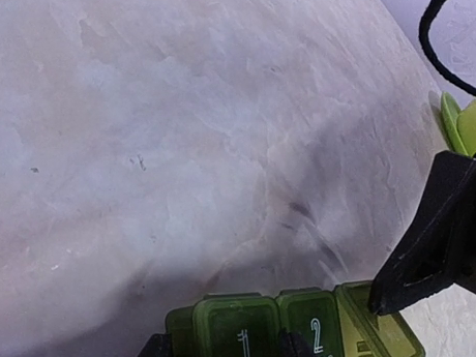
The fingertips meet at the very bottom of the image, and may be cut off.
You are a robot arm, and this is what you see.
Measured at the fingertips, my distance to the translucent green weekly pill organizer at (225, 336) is 1.0 centimeters.
